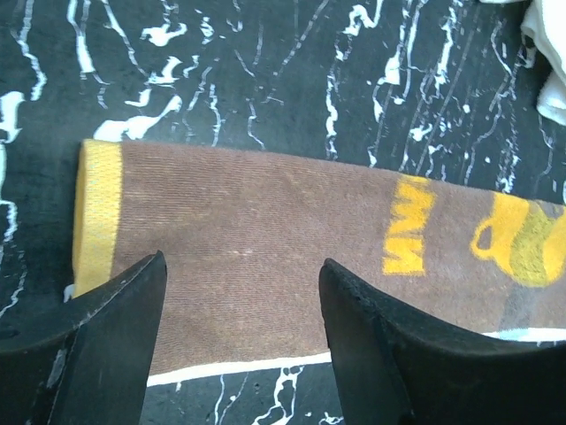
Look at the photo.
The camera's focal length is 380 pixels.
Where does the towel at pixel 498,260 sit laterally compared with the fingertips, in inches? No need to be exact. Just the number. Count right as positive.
+8
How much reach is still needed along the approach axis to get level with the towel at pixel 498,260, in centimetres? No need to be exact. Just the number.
9
